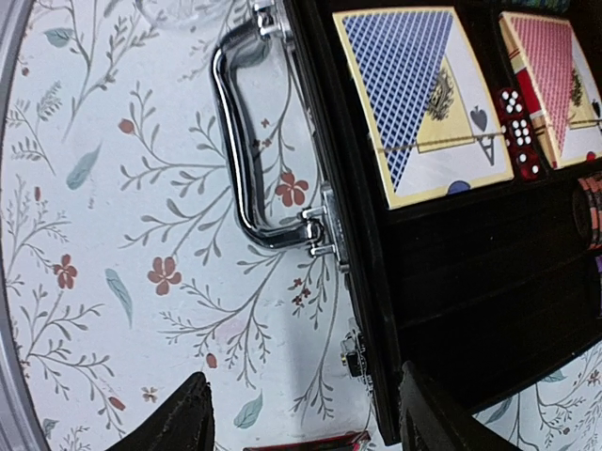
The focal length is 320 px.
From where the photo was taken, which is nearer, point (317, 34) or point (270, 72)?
point (317, 34)

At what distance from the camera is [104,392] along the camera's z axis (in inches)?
5.59

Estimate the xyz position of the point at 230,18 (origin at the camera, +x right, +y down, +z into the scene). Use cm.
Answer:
(-3.8, -10.9, 14.4)

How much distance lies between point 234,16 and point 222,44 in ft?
0.101

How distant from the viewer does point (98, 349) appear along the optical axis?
142mm

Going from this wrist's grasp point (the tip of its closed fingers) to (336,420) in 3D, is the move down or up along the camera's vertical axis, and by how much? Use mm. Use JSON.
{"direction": "down", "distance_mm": 52}

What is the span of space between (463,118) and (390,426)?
0.136 meters

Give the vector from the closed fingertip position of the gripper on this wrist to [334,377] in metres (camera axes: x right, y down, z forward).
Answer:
(0.015, 0.024, 0.053)

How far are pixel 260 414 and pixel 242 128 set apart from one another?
143 mm

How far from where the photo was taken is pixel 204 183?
0.144 meters

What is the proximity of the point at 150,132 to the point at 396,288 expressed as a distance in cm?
13.6

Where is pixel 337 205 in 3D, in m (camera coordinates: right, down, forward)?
(0.012, -0.006, 0.112)

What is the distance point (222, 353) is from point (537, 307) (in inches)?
6.31

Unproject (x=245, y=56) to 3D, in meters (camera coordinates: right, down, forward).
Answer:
(-0.028, -0.084, 0.145)

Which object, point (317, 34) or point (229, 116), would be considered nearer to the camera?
point (317, 34)

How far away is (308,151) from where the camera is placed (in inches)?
5.74

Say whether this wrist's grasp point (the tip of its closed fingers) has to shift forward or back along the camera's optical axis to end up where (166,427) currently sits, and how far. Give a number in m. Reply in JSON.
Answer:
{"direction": "back", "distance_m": 0.033}

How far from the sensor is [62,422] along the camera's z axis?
140 millimetres

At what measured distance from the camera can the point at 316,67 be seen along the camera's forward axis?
112mm

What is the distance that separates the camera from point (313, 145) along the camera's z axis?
0.477 feet

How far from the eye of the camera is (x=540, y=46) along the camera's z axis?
124 mm

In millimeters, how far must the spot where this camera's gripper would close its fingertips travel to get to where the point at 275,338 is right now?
54

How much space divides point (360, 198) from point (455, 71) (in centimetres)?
7.9

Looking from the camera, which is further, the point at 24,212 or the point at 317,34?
the point at 24,212

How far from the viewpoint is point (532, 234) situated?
0.129m
